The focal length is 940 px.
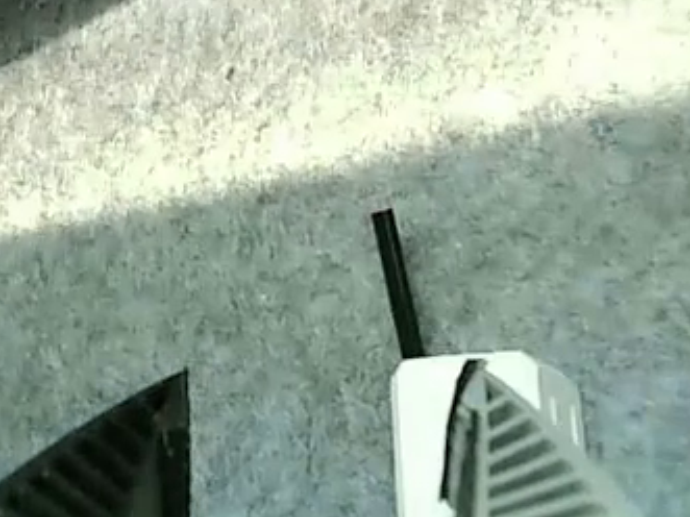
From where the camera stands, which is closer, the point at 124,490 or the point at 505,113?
the point at 124,490

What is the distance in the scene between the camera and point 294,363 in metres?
0.251

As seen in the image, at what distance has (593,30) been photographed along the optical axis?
22.6 cm

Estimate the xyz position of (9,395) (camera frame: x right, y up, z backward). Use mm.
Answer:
(-106, -44, -289)

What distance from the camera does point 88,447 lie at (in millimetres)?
110

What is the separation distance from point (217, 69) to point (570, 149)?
0.330 ft

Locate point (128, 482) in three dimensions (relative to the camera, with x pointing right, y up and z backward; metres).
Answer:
(-0.025, -0.026, -0.107)

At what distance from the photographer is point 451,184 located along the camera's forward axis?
0.236 m

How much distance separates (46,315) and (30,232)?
2.8cm

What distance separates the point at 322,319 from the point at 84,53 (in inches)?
4.57

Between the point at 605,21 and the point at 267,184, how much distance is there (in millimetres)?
92

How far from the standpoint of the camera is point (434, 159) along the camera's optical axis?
0.782ft

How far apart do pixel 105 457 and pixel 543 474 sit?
0.050 meters

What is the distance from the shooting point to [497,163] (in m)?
0.232

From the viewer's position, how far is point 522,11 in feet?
0.763

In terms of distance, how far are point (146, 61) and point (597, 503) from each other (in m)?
0.211

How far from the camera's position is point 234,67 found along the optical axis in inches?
10.37

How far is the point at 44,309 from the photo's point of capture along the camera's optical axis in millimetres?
286

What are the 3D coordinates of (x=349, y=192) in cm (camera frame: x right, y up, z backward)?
(0.1, 1.7, -24.7)

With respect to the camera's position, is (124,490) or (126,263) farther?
(126,263)
